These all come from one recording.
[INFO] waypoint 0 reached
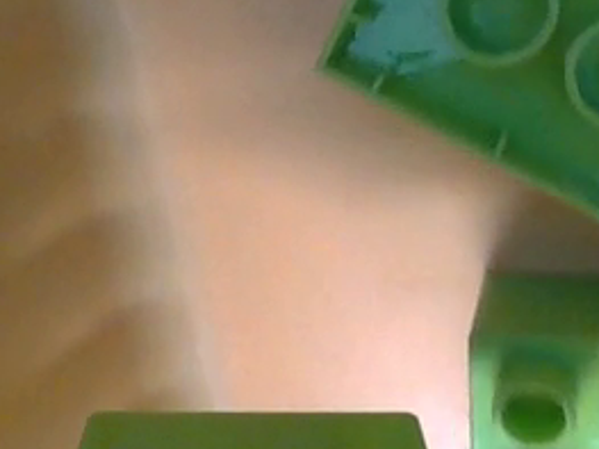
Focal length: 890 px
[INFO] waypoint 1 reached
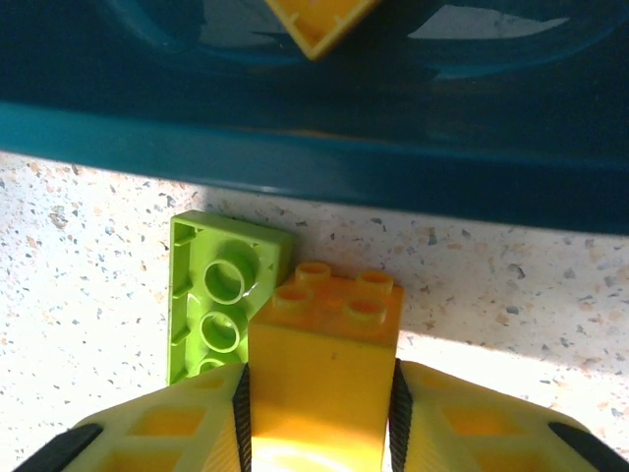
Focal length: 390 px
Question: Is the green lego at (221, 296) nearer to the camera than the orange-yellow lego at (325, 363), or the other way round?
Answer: orange-yellow lego

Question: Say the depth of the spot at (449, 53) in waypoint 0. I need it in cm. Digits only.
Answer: 11

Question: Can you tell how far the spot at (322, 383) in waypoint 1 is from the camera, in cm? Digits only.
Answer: 8

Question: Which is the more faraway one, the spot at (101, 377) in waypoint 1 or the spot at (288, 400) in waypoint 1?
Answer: spot at (101, 377) in waypoint 1

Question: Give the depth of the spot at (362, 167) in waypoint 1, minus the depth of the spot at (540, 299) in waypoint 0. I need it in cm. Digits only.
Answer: -9

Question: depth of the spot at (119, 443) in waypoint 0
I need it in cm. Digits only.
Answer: 9

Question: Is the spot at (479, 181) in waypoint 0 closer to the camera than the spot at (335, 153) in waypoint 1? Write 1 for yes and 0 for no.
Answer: 0

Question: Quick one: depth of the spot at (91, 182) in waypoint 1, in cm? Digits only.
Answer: 12

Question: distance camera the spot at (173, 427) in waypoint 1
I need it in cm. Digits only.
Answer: 7

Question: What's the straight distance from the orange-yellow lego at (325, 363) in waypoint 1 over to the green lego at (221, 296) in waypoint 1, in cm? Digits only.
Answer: 4

